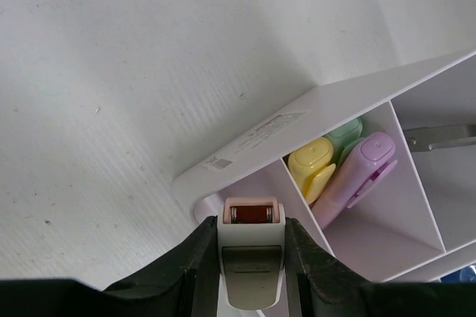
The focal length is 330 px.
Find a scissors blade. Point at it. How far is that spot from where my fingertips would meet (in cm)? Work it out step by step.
Where the fingertips would meet: at (255, 216), depth ≈ 14.9 cm
Scissors blade: at (425, 138), depth ≈ 18.2 cm
Ahead = object depth - fingertip depth = 18.2 - 14.9 = 3.3 cm
Right of the fingertips ≈ 9.4 cm
Down from the fingertips ≈ -4.0 cm
Straight-line distance = √(ahead² + right² + down²) = √(3.3² + 9.4² + (-4.0)²) = 10.7 cm
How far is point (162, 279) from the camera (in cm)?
7.2
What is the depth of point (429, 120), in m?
0.182
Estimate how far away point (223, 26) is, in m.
0.217
